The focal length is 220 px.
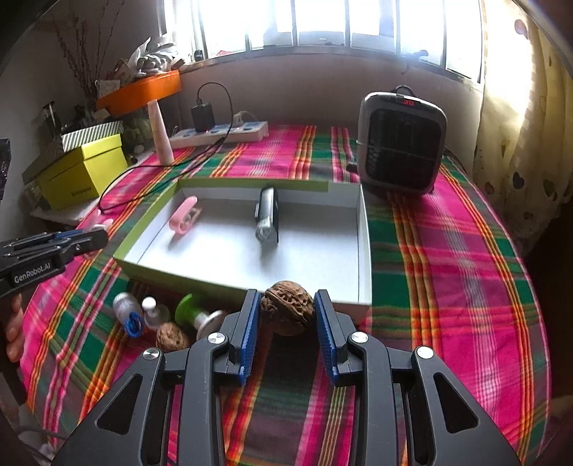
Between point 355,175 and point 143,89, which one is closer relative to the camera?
point 355,175

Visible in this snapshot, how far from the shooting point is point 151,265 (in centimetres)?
21.2

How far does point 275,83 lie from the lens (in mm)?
495

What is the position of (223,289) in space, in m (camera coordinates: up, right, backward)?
(-0.036, -0.045, -0.154)

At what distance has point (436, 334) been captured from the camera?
0.465 feet

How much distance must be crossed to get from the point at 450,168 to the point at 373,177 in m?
0.25

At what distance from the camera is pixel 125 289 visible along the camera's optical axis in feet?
0.63

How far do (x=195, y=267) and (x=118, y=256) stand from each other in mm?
89

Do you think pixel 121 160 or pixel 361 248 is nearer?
pixel 361 248

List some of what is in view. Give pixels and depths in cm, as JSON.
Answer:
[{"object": "walnut", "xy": [287, 307], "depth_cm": 10.7}, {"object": "dark tube", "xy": [268, 215], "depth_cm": 21.4}]

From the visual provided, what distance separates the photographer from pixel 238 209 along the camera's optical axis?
26.6 centimetres

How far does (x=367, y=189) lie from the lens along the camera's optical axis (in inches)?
11.21

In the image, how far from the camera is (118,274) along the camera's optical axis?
0.21 metres

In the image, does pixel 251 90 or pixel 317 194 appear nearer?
pixel 317 194

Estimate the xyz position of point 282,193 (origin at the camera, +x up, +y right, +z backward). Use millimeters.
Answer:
(56, -3, -259)

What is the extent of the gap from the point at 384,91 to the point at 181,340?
651mm

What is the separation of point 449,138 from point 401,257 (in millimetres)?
550

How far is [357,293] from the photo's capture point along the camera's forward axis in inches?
7.00
